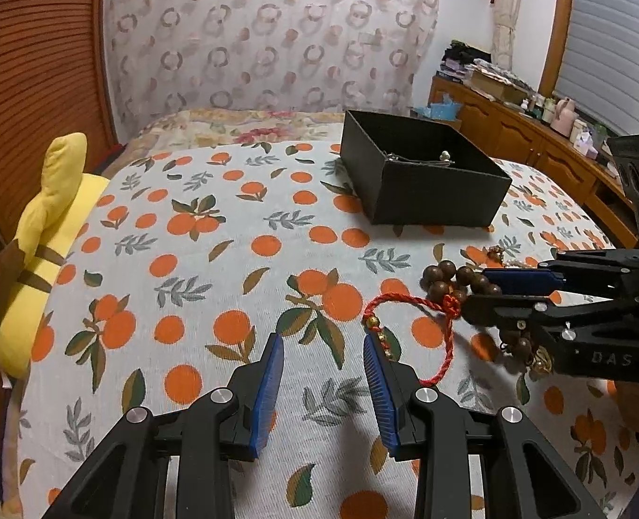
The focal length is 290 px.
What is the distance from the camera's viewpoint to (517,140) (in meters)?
1.260

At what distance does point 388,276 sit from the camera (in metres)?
0.189

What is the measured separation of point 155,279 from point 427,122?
0.308 meters

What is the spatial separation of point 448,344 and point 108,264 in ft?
0.780

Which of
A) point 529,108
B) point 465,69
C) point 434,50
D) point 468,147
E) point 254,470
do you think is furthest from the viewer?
point 434,50

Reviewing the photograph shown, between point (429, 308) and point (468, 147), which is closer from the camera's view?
point (429, 308)

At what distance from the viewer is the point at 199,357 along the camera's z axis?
136mm

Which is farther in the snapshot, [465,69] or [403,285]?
[465,69]

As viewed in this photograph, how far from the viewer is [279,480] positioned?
97 millimetres

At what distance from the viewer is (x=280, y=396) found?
0.127 m

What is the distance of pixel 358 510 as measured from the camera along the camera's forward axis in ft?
0.291

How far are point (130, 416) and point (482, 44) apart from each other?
8.566ft

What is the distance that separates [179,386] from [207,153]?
0.266m

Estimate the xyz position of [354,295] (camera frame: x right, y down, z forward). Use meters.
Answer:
(0.021, 0.022, 0.175)

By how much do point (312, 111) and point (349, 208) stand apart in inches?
78.61

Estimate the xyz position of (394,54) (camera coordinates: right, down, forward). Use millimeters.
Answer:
(531, -1496, 1664)

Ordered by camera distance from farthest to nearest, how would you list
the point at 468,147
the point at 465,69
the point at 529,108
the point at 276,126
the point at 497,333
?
1. the point at 465,69
2. the point at 529,108
3. the point at 276,126
4. the point at 468,147
5. the point at 497,333

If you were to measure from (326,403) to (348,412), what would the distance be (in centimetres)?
1.1

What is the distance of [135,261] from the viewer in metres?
0.177

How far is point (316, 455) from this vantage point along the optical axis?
107 millimetres

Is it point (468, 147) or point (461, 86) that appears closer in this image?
point (468, 147)

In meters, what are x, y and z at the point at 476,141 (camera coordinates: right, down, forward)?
(1.019, -0.779, 1.580)

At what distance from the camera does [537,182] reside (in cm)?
37.1
